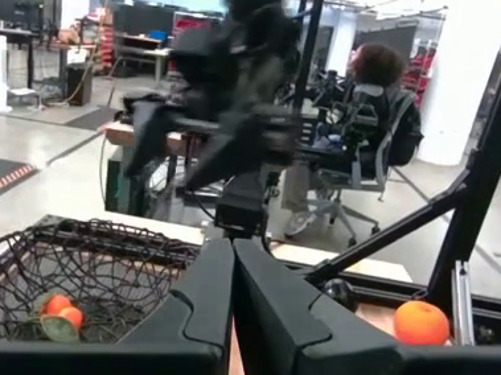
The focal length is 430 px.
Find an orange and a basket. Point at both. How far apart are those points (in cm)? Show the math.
Orange: pixel (422, 322), depth ≈ 62.9 cm
Basket: pixel (101, 262), depth ≈ 74.9 cm
Difference in the image plane ≈ 50.7 cm
Depth difference = 74.9 - 62.9 = 12.0 cm
Distance = sqrt(difference in the image plane^2 + depth difference^2) = sqrt(50.7^2 + 12.0^2) = 52.1 cm
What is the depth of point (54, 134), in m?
4.53
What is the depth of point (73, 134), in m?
4.62
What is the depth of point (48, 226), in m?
0.80
